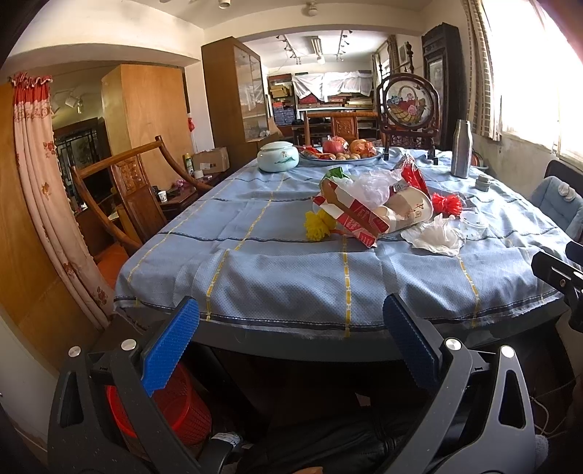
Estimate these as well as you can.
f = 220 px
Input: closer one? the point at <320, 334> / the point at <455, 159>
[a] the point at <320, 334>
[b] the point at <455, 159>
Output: a
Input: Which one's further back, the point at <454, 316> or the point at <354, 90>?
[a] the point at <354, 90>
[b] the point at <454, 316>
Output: a
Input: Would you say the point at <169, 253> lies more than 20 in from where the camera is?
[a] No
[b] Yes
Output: a
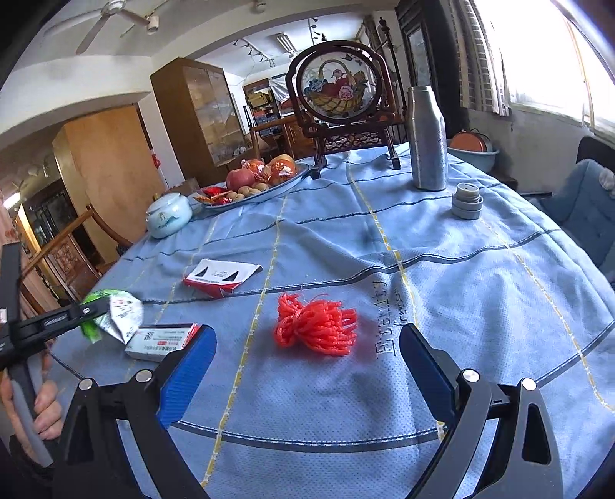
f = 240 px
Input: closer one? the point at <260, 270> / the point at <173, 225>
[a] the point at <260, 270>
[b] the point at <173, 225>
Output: a
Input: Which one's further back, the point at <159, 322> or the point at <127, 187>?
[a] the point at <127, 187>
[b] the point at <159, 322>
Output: a
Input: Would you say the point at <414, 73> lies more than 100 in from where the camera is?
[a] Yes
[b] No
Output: b
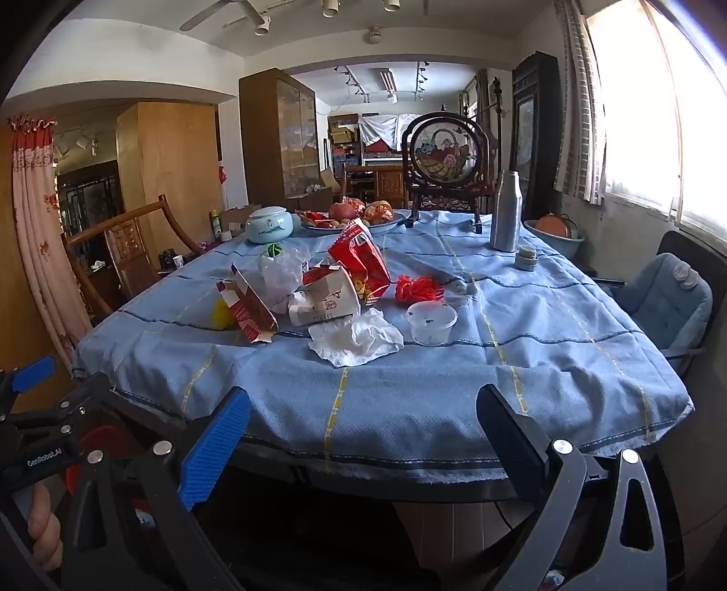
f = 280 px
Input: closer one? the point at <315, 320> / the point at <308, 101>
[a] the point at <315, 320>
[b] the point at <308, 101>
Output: a
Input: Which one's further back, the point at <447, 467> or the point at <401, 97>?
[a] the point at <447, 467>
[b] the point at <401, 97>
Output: b
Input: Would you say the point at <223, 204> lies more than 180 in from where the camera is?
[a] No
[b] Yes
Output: a
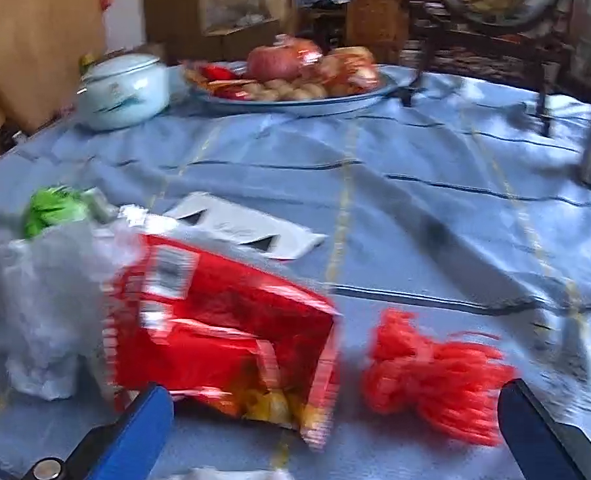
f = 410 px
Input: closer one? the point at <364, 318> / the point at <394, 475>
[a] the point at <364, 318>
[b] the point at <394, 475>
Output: b
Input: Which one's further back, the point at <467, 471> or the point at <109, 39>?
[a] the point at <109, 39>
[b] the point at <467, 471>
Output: a
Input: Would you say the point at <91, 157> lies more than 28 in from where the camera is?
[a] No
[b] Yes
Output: a
